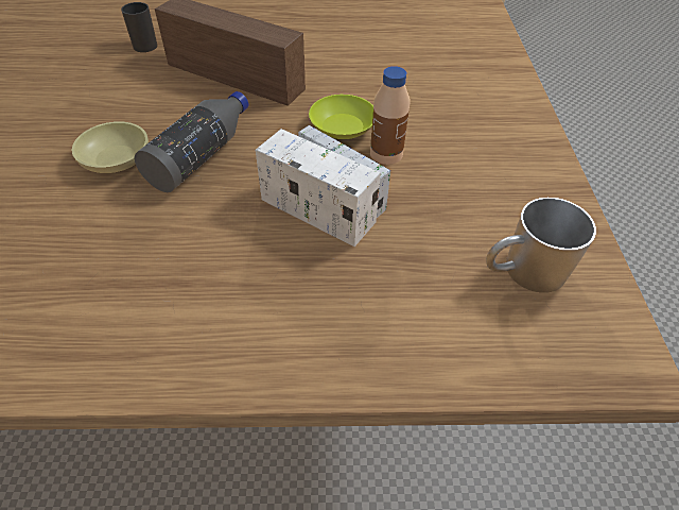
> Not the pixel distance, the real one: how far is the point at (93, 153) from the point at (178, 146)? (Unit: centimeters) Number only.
16.0
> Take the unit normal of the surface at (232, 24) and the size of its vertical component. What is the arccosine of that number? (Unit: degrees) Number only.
0
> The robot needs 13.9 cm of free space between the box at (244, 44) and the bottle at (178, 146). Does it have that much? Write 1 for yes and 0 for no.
0
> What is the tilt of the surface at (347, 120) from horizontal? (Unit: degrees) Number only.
0
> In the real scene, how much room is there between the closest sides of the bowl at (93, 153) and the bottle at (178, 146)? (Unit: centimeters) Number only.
1.5
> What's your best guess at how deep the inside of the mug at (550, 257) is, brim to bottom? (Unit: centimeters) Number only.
7.9
